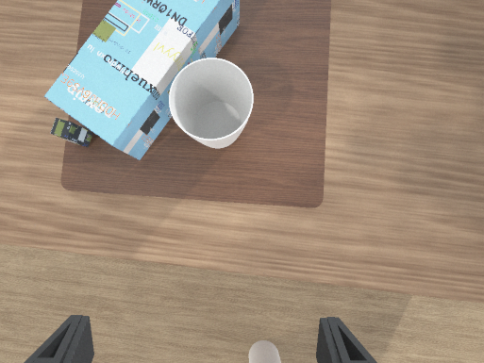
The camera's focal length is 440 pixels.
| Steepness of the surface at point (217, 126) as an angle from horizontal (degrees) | 0 |
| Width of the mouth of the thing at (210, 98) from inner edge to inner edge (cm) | 8.1 |
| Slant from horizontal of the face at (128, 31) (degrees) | 0 |
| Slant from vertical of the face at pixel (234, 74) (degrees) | 4 |
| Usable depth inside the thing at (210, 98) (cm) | 12.5 |
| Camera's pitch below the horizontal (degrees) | 86 |
